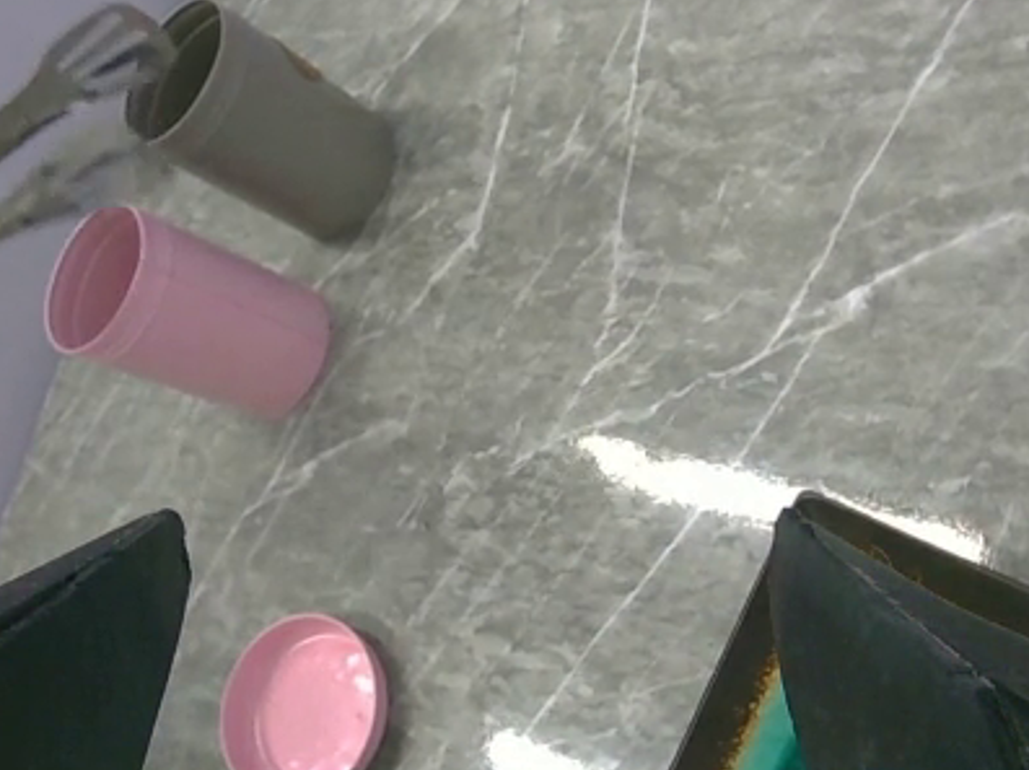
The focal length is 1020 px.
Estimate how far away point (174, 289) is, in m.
0.628
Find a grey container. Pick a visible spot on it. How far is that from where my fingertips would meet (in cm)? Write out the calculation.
Where the fingertips would meet: at (473, 536), depth ~ 14.9 cm
Grey container: at (244, 115), depth ~ 64.5 cm
Ahead = object depth - fingertip depth = 64.5 - 14.9 = 49.6 cm
Right of the fingertips ~ -16.3 cm
Down from the fingertips ~ -20.5 cm
Distance = sqrt(ahead**2 + right**2 + down**2) = sqrt(49.6**2 + (-16.3)**2 + (-20.5)**2) = 56.1 cm
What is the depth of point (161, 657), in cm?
13.9
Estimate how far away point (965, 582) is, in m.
0.409
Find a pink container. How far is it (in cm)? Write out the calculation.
Position in the image: (146, 299)
Opposite edges: (55, 266), (324, 352)
Span in pixels = sqrt((324 - 55)**2 + (352 - 266)**2) = 282 px
Actual span ~ 18.5 cm
Depth = focal length * actual span / span in pixels = 1020 * 18.5 / 282 = 66.9 cm
